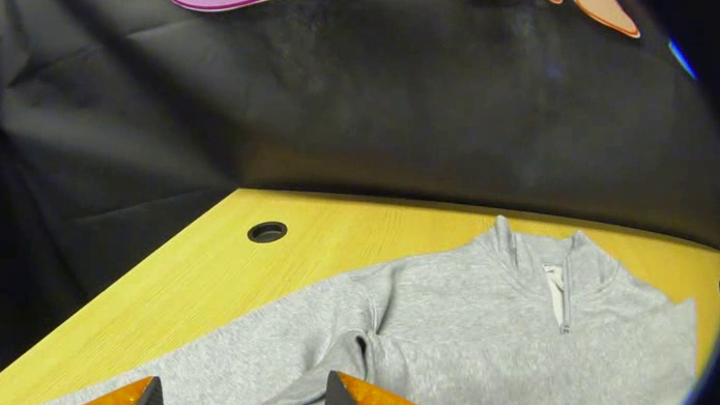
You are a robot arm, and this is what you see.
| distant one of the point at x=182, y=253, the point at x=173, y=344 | point at x=182, y=253 |
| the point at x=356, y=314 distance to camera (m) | 0.261 |
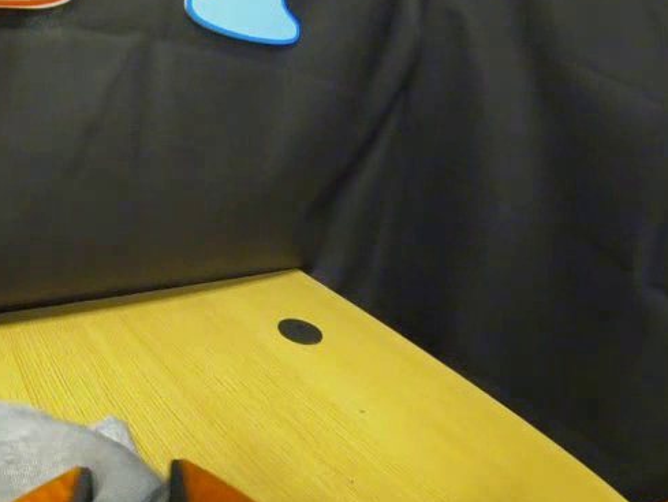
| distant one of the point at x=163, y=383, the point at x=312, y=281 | point at x=312, y=281 |
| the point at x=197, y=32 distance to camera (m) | 0.345 |
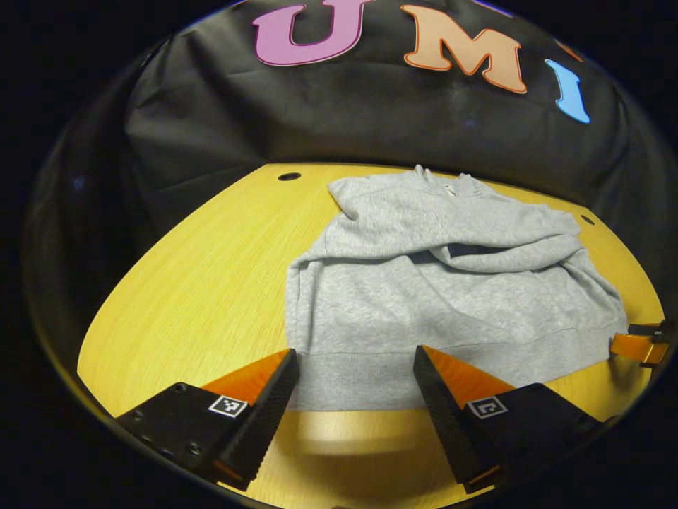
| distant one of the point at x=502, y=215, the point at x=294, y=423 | point at x=502, y=215 |
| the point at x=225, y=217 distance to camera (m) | 0.355 |
